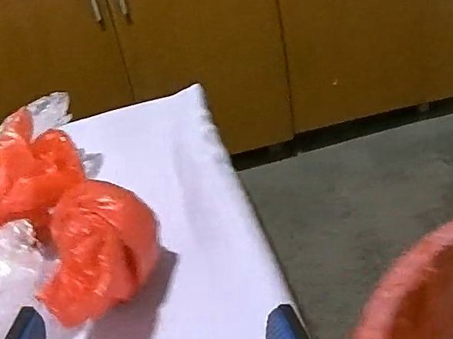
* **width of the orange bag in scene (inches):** 2.1
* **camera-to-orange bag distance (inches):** 8.7
